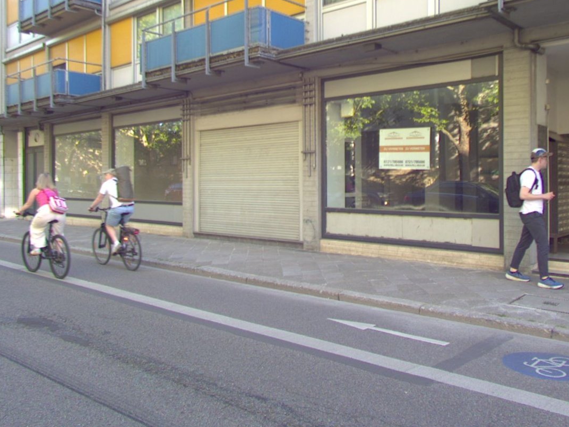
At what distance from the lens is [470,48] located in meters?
8.14

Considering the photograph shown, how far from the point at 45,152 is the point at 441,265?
49.0ft

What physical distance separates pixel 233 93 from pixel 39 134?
414 inches

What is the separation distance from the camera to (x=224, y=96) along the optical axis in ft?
39.5

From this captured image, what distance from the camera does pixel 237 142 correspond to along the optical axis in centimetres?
1203

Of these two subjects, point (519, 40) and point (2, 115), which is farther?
point (2, 115)

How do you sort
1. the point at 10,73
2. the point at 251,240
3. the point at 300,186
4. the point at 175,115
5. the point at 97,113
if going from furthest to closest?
the point at 10,73, the point at 97,113, the point at 175,115, the point at 251,240, the point at 300,186

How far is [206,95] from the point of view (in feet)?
41.2

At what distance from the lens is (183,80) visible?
36.7 feet

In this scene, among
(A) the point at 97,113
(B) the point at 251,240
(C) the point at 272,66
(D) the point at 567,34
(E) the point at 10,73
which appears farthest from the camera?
(E) the point at 10,73

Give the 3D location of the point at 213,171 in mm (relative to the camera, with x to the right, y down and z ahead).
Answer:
(-1704, -970, 12690)

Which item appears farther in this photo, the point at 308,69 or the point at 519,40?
the point at 308,69

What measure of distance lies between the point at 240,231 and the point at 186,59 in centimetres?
385

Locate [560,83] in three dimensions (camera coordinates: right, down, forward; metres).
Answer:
(5.00, -2.29, 9.34)

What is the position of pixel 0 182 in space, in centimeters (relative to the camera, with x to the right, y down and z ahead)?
(-1138, -122, 2141)

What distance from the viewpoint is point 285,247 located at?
11125mm

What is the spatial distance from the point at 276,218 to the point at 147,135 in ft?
26.7

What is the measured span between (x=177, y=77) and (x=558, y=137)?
747cm

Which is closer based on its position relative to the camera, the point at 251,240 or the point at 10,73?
the point at 251,240

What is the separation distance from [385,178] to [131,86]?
1079 centimetres

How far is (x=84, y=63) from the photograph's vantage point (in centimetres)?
1676

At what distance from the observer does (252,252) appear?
10923mm

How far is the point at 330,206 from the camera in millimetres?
10555
